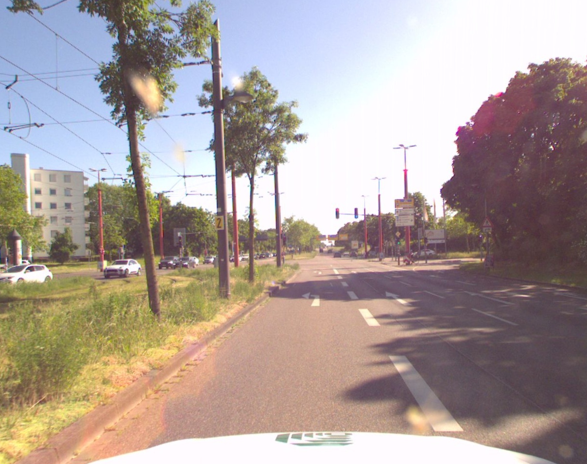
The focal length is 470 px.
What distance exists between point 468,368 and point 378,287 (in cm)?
1441

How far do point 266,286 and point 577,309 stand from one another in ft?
37.0

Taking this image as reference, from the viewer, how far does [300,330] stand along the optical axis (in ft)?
30.9

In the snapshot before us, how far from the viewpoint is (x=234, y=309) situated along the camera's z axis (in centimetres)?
1147

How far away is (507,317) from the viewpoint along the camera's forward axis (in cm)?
1070

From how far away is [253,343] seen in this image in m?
8.03

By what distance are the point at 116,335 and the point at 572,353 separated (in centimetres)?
688

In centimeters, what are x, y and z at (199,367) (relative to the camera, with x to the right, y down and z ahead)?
(-128, 183, 642)

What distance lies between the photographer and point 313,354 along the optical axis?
7.06m

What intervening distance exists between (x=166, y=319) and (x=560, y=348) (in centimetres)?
660

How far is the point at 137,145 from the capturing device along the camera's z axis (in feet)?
26.7

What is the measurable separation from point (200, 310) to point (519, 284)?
17.5m

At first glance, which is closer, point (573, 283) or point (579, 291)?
point (579, 291)

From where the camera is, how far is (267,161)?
1918cm

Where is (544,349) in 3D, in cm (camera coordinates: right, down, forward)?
(398, 183, 726)

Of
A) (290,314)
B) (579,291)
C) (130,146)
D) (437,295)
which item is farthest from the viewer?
(579,291)

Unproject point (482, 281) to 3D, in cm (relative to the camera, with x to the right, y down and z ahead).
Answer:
(981, 254, 2398)

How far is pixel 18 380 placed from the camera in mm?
4772

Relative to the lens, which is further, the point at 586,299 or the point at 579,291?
the point at 579,291

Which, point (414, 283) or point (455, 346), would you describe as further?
point (414, 283)

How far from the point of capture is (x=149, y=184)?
332 inches

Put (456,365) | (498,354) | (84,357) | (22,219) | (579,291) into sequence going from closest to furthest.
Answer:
1. (84,357)
2. (456,365)
3. (498,354)
4. (579,291)
5. (22,219)

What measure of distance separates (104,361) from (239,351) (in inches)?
87.2
